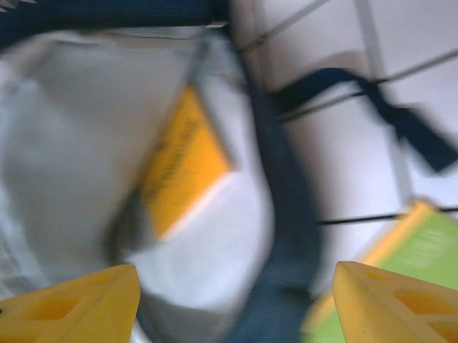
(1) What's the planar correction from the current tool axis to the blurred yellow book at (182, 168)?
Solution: Shift 4.9 cm to the left and 4.8 cm down.
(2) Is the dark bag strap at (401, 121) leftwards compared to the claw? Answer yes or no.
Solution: no
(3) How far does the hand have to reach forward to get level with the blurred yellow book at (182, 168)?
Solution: Something like 18.7 cm.
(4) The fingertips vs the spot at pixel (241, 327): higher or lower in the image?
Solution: The fingertips are higher in the image.
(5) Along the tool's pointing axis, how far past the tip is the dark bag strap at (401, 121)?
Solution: Something like 13.2 cm.
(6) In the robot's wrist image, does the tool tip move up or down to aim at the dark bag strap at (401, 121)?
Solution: Looks like up.
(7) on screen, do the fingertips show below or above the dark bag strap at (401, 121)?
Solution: The fingertips appear below the dark bag strap at (401, 121) in the picture.
